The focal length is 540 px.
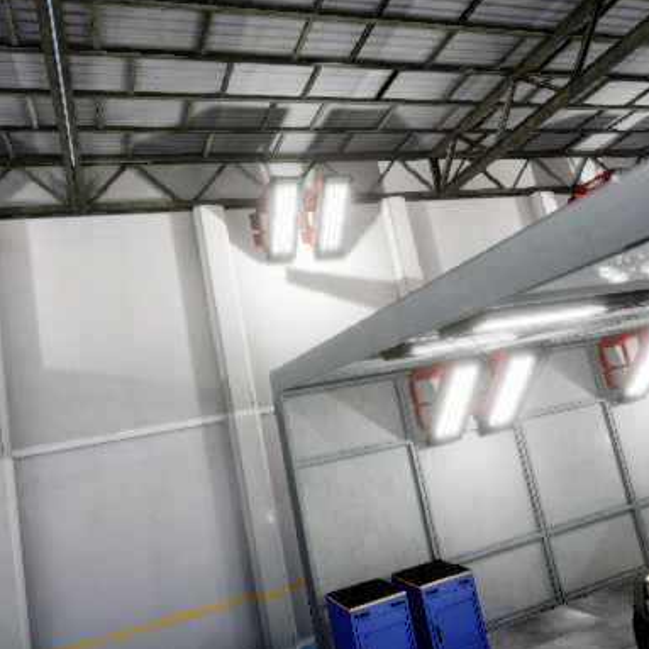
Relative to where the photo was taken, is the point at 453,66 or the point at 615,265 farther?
the point at 453,66

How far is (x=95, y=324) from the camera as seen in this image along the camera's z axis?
9.13m

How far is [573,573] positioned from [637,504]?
1.82m

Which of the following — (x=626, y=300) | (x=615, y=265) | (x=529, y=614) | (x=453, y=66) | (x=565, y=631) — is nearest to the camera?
(x=615, y=265)

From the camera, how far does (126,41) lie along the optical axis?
24.0 ft

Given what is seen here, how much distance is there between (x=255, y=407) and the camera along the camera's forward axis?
9569mm

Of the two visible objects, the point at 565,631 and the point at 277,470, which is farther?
the point at 277,470

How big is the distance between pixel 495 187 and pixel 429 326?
10.1 m

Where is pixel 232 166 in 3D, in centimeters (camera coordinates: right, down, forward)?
(-186, -314, 1081)

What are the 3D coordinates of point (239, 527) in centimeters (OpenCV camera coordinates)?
(-149, 351, 922)

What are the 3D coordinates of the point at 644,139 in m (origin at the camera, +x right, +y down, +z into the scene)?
(8.21, -4.76, 14.56)

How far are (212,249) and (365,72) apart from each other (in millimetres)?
4015

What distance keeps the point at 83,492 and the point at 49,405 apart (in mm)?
1504

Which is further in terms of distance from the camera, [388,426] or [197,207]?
[197,207]

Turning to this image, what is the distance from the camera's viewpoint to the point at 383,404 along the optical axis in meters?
8.43

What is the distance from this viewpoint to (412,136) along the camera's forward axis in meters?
11.5

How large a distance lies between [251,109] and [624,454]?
8922mm

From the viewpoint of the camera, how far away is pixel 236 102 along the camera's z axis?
9.19 meters

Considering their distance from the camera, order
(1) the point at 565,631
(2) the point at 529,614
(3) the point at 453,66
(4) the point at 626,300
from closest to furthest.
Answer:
(4) the point at 626,300 < (1) the point at 565,631 < (2) the point at 529,614 < (3) the point at 453,66

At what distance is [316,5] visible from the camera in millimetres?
7366

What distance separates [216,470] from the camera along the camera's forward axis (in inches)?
366

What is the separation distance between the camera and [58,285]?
9058mm

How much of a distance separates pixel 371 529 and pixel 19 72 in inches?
323
